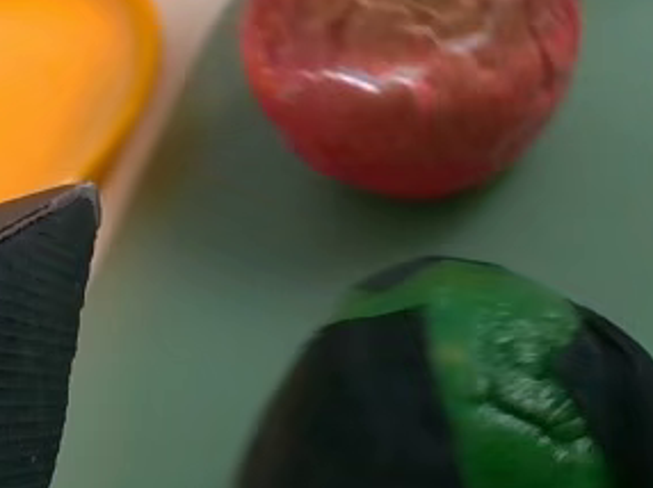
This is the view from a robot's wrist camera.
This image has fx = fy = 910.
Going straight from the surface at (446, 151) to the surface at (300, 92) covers 3.3 centimetres.
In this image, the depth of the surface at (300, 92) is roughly 18.4 centimetres.
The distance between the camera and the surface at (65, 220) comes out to 9.3 centimetres.
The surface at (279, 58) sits 18.6 centimetres from the camera.
